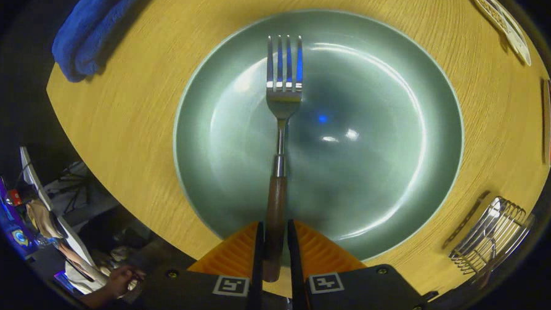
- what is distance of the green plate at (x=406, y=99) to the camera
A: 32 cm
B: 54 cm
C: 12 cm
D: 20 cm
- C
- Compared to point (x=396, y=25), how much farther from the lens is the wooden table at (x=134, y=111)?
A: 20 cm
B: 43 cm
C: 10 cm
D: 5 cm
- D
- What's the distance from my viewpoint to the fork at (x=281, y=118)?
A: 13 cm
B: 56 cm
C: 27 cm
D: 118 cm
- A
- Range to point (x=228, y=131)?
A: 14 cm
B: 8 cm
- A
- Please tell me the depth of point (x=397, y=97) as seen from the camera.
A: 8 cm
B: 12 cm
- B
- I want to know how far point (x=376, y=193) is from the camera.
A: 22 cm
B: 14 cm
C: 9 cm
- B
- depth from camera for point (x=248, y=39)
A: 11 cm
B: 5 cm
- A
- Find the depth of point (x=243, y=122).
A: 28 cm
B: 7 cm
C: 14 cm
D: 56 cm
- C
